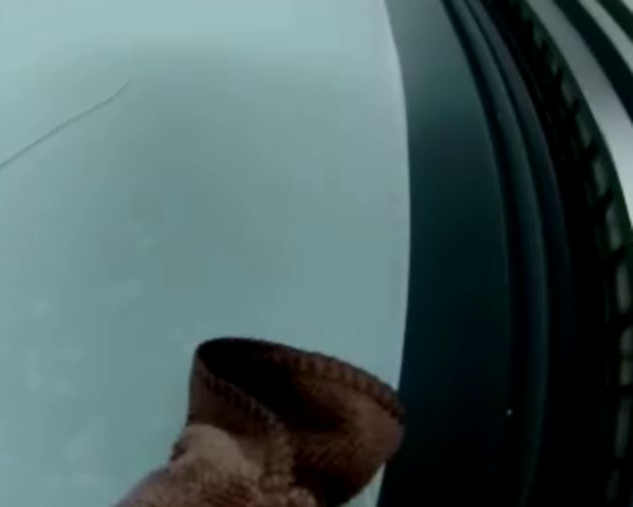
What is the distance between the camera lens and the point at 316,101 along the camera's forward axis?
6.79 inches

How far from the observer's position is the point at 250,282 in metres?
0.124

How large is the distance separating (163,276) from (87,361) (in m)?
0.048

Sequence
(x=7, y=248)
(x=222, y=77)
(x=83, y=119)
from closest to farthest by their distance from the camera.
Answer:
(x=7, y=248) → (x=83, y=119) → (x=222, y=77)

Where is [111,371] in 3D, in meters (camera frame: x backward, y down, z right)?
(-0.094, 0.043, -0.080)

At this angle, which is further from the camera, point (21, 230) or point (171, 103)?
point (171, 103)

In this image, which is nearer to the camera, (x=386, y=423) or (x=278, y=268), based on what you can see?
(x=386, y=423)

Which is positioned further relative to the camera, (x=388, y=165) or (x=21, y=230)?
(x=388, y=165)

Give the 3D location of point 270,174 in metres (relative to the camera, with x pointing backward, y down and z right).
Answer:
(-0.146, -0.037, -0.020)

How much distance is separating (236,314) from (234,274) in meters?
0.017

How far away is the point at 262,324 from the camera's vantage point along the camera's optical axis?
0.388ft

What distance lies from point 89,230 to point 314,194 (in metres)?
0.103

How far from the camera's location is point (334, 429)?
0.065 metres

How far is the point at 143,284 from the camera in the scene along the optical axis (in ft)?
0.366

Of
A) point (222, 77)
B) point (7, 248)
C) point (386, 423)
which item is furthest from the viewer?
point (222, 77)

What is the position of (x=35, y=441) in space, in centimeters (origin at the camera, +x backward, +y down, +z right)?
(-7.2, 7.0, -11.3)

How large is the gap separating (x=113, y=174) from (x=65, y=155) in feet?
0.108

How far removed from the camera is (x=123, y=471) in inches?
3.15

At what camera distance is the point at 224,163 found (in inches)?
5.61

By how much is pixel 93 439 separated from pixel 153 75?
0.193 meters

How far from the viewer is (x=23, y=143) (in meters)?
0.123

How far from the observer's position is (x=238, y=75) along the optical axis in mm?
169

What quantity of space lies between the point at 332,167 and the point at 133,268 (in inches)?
4.07
